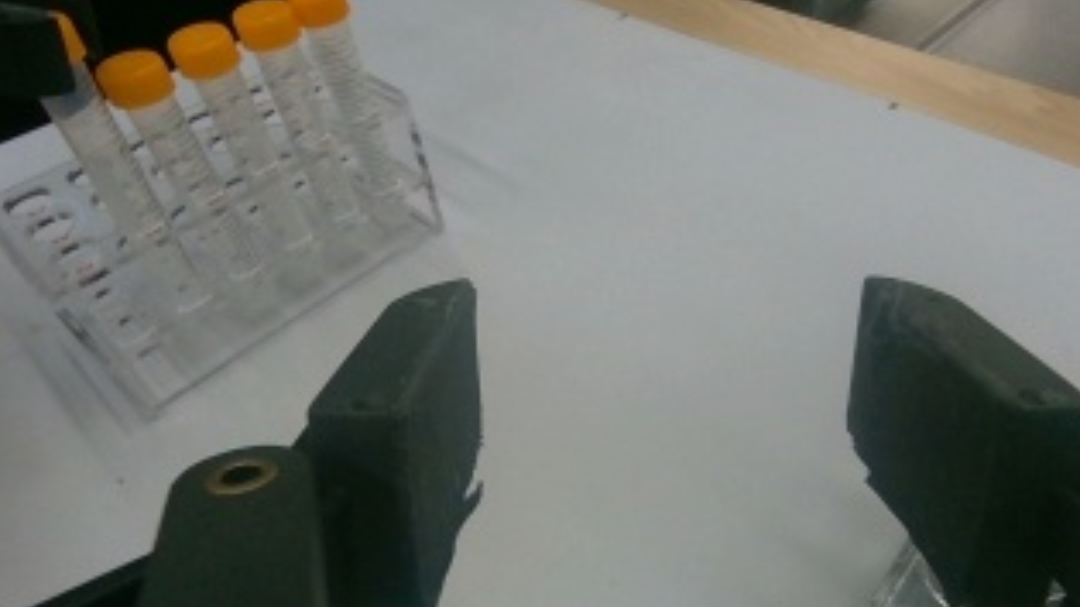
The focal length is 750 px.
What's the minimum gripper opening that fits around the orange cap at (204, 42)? I'd say 0.019 meters.
